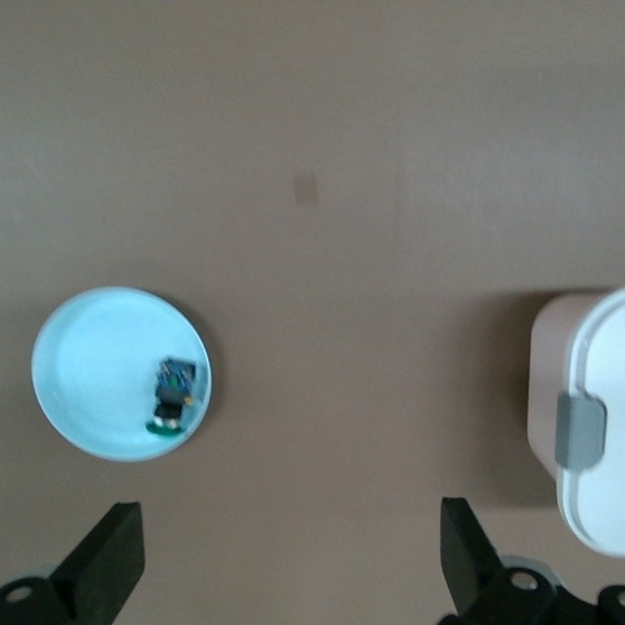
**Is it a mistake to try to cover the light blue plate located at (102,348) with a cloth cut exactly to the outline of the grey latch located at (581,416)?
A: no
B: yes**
B

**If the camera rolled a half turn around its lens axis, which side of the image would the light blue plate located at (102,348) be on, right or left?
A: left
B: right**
B

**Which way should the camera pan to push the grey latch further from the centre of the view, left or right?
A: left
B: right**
A

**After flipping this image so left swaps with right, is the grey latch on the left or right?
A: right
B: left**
B

